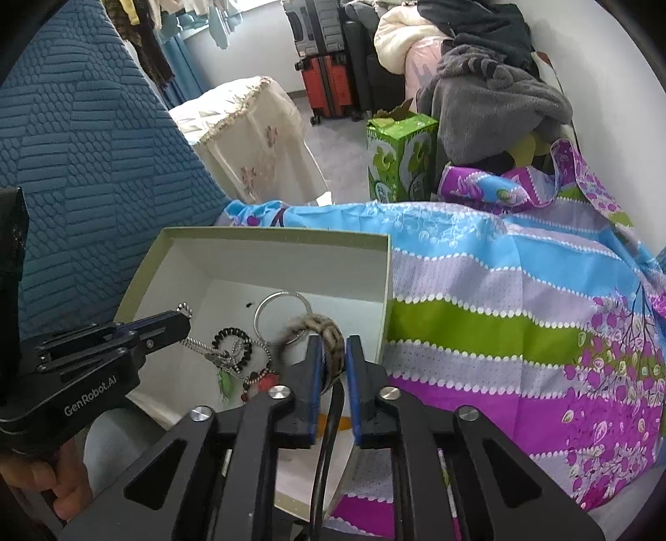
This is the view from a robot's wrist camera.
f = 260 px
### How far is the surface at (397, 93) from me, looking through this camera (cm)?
98.8 centimeters

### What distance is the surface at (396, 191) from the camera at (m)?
0.659 meters

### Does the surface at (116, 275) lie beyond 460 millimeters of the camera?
nope

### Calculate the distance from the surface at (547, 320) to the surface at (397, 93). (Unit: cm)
123.8 centimeters

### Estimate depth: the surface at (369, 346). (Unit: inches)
9.1 inches

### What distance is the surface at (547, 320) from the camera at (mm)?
201 millimeters

